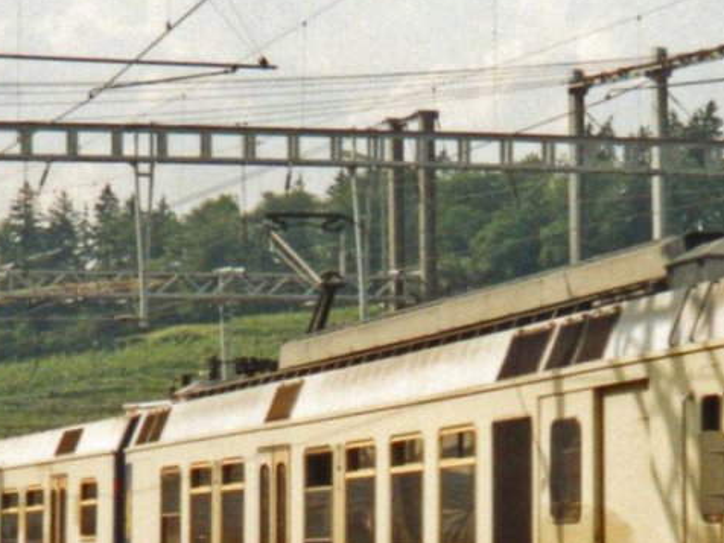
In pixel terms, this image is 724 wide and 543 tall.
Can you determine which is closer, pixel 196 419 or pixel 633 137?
pixel 196 419

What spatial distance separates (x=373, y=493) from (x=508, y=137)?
17.9 m

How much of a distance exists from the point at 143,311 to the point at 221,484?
806 inches

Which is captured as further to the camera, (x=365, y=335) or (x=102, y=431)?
(x=102, y=431)

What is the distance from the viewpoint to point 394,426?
18413mm

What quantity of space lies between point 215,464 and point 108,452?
380cm

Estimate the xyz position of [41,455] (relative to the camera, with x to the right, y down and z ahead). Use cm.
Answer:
(-335, 193, 2889)

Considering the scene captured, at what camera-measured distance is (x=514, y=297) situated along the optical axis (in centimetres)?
1741

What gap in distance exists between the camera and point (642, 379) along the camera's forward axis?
14694 millimetres

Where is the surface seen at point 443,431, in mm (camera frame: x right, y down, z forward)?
(520, 1020, 17559)

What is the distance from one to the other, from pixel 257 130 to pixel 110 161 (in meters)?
1.95

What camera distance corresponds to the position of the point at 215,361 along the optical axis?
86.6ft

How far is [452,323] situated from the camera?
1839 cm

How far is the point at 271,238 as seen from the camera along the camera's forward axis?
3172cm

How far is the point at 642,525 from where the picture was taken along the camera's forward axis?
1462 centimetres

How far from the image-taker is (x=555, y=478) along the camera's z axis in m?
15.8

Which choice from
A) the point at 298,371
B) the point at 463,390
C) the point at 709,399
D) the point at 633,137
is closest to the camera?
the point at 709,399

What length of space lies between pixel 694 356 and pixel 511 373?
8.55 ft

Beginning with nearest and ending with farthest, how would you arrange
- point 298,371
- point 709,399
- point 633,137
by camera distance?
point 709,399 < point 298,371 < point 633,137

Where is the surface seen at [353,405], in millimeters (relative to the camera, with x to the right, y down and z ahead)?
(-59, 941, 19346)

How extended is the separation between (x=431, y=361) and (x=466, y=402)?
0.95 meters

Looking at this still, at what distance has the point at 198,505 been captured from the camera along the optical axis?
23098 millimetres
